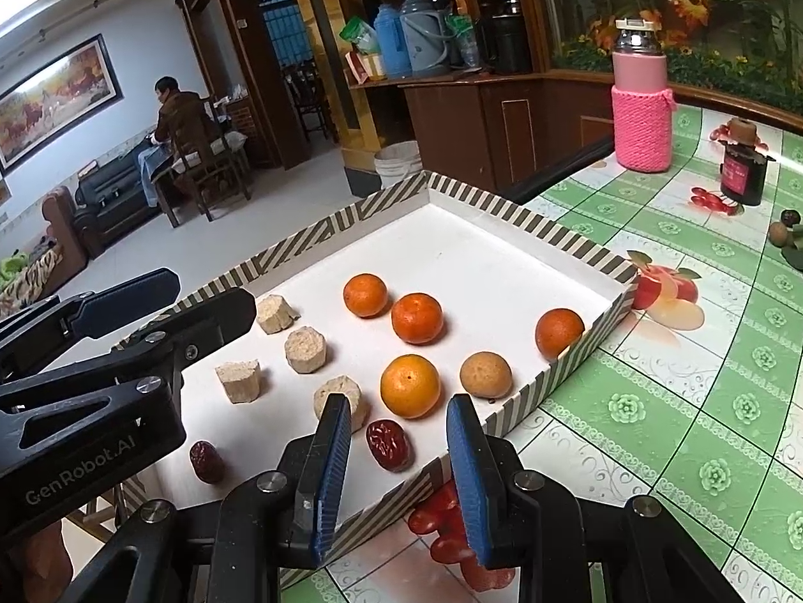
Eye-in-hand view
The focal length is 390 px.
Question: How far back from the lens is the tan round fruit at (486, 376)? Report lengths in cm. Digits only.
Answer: 20.1

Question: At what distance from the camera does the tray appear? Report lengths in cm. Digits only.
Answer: 29.9

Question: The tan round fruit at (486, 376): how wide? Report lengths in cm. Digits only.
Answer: 2.8

